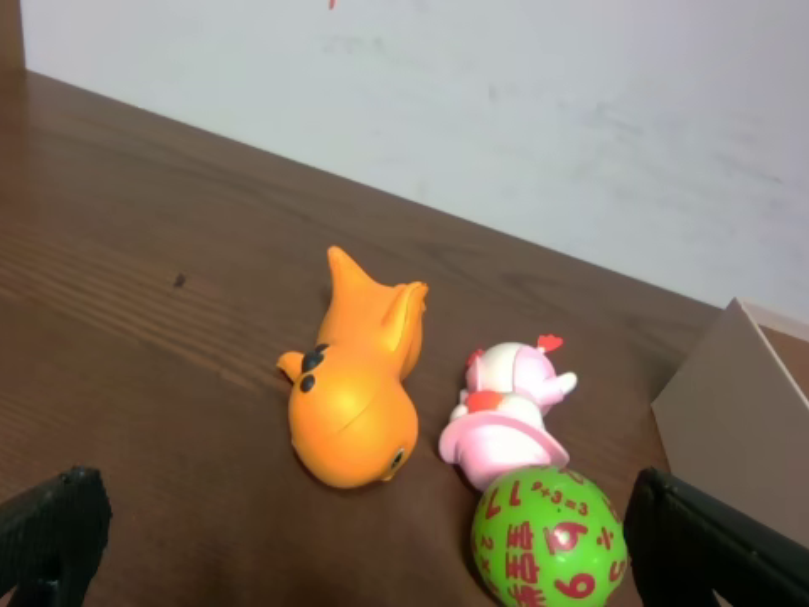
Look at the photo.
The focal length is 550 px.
<question>A graduated filter darkens the photo progressively toward its bottom edge. Which of the orange toy animal at (351, 407) or the green ball at (546, 537) gets darkened more?</question>
<answer>the green ball</answer>
<question>Would denying that the orange toy animal at (351, 407) is to the right of the green ball at (546, 537) be a mistake?</question>
<answer>no</answer>
<question>To bring the green ball at (546, 537) into the middle of the view after focusing on the orange toy animal at (351, 407), should I tell the operator to pan left or right?</question>
<answer>right</answer>
<question>Does a band rising from the image's bottom edge touch the green ball at (546, 537) before it touches the orange toy animal at (351, 407)?</question>
<answer>yes</answer>
